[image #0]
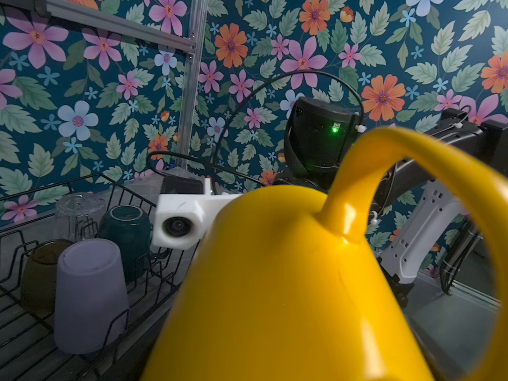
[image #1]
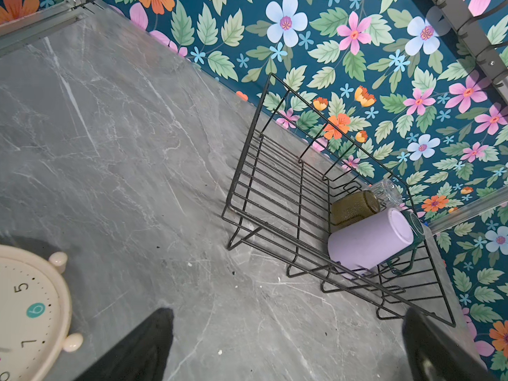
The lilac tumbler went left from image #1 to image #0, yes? Yes
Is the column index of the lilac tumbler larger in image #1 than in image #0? Yes
